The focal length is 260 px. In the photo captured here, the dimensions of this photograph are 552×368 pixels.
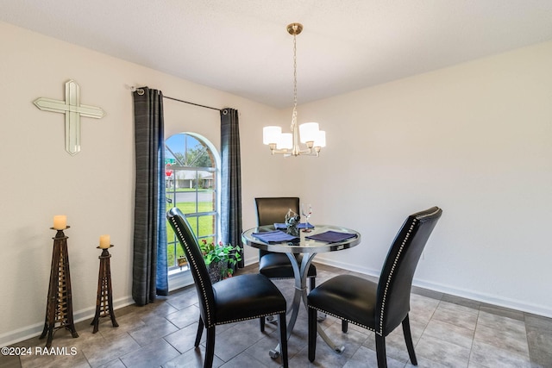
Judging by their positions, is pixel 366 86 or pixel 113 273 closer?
pixel 113 273

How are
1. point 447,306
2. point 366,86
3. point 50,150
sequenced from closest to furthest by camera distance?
point 50,150, point 447,306, point 366,86

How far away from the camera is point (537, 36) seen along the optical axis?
225cm

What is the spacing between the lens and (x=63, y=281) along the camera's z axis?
2.06 metres

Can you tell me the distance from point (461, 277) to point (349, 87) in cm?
261

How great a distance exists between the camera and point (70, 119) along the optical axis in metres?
2.27

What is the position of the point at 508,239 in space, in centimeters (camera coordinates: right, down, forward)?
(231, 55, 255)

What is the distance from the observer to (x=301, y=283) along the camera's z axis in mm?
2049

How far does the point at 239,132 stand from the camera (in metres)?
3.62

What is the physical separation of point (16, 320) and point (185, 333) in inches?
52.0

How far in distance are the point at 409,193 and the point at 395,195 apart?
16cm

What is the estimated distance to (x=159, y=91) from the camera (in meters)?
2.72

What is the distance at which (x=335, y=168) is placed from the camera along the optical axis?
148 inches

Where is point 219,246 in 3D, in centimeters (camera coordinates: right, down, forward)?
(-68, 76, 309)

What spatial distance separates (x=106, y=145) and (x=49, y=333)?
1.60 m

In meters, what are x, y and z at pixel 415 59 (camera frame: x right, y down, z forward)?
(1.43, -1.28, 2.63)

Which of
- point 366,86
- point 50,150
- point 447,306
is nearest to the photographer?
point 50,150

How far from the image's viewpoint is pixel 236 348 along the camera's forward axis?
1923 mm

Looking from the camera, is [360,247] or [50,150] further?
[360,247]

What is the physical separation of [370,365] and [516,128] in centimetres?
256

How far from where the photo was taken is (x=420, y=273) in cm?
305

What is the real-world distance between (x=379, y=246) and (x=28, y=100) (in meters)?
3.89

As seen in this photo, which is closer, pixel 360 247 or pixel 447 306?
pixel 447 306
